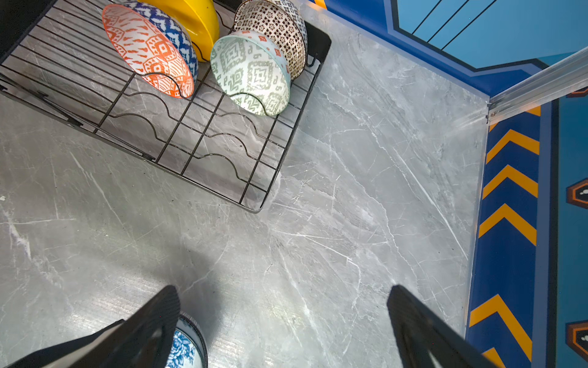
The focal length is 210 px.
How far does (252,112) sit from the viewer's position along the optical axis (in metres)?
0.34

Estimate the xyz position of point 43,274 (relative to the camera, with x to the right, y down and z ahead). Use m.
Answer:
(-0.313, 0.117, 0.265)

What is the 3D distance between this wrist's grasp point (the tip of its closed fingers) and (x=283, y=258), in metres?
0.23

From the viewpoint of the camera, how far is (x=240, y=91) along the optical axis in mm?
337

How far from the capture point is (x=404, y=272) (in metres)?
0.35

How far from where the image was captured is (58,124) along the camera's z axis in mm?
299

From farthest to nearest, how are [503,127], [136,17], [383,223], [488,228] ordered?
[503,127] → [488,228] → [383,223] → [136,17]

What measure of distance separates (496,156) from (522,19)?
0.25m

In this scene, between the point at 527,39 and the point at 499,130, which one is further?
the point at 499,130

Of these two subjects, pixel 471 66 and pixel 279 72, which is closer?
pixel 279 72

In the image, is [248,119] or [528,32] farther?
[528,32]

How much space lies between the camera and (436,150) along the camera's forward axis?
1.337 ft

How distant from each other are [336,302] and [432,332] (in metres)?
0.28

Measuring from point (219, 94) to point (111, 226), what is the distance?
0.787 feet

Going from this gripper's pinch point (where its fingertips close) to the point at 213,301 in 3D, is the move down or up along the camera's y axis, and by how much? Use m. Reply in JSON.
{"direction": "down", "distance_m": 0.114}

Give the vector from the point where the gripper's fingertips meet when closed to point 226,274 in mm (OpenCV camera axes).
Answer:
(-87, 81, 208)

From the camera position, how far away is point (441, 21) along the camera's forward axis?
39.6 centimetres

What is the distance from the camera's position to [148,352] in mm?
76

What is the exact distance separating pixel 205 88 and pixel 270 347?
38.1 centimetres

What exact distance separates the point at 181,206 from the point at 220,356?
7.92 inches

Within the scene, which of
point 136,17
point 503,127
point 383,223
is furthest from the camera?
point 503,127

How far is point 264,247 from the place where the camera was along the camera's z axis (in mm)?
318

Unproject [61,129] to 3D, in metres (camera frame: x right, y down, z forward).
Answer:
(-0.326, -0.066, 0.299)

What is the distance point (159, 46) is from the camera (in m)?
0.31

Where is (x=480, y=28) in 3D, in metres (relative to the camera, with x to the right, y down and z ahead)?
(0.362, -0.260, 0.384)

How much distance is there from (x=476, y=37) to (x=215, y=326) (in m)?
0.66

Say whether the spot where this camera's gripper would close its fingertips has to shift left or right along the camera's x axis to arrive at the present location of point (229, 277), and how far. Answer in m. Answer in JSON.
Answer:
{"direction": "left", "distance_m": 0.083}
